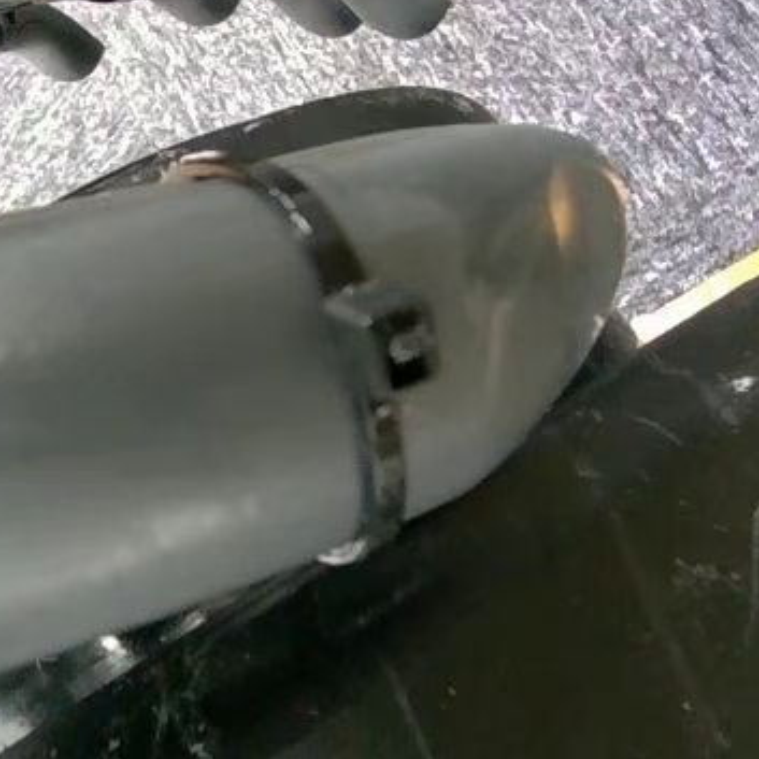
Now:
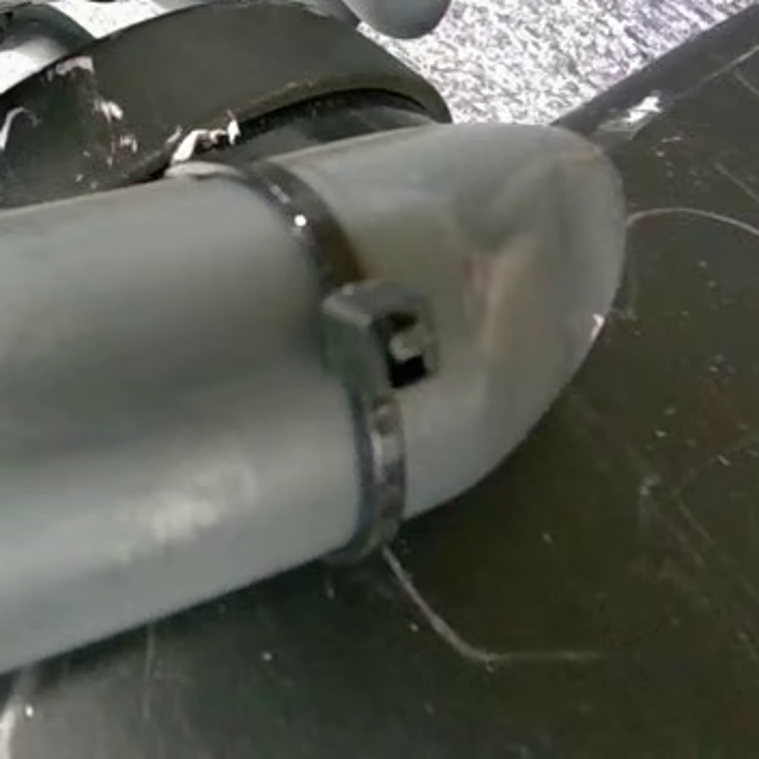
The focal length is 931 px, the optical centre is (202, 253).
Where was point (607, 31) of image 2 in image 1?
[685, 38]
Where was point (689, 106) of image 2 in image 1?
out of view
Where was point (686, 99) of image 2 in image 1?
out of view
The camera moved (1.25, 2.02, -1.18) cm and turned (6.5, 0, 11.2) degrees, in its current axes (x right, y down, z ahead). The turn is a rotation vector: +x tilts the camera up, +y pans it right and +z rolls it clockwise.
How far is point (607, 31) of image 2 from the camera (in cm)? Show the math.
Same point in image 1: (685, 38)
Lens distortion: small
With the camera's turn undone = (685, 38) rotated by (-6.5, 0, -11.2) degrees = (634, 59)
Parallax in y = 59 - 31 = 28 px
Pixels from centre = 59 - 253 = -194 px
Depth = (focal length * move down - pixels from centre * move ahead) / parallax = (931 * 2.02 - (-194) * (-1.18)) / 28 = (1880.62 - 228.92) / 28 = 1651.7 / 28 = 59.0 cm
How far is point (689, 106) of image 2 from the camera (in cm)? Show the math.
Same point in image 1: out of view, so can't triangulate
Depth by eye ≈ 9.6 cm
